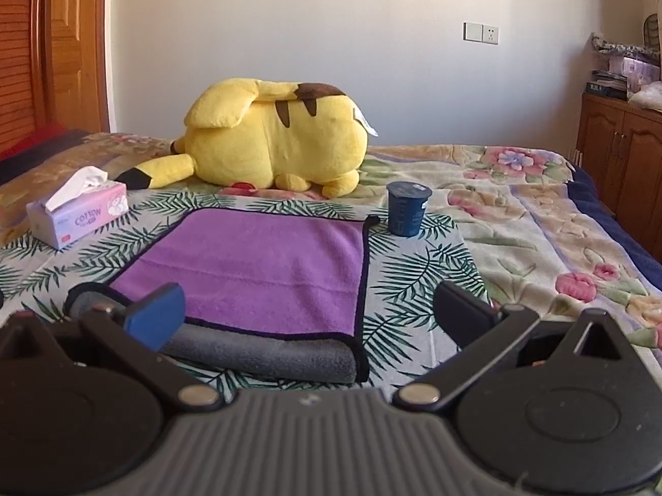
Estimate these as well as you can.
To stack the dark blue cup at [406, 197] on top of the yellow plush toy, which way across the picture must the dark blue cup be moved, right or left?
left
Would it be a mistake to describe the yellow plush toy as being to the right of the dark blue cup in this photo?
yes
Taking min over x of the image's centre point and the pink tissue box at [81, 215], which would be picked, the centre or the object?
the object
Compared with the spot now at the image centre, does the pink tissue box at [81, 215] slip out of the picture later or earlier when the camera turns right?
earlier
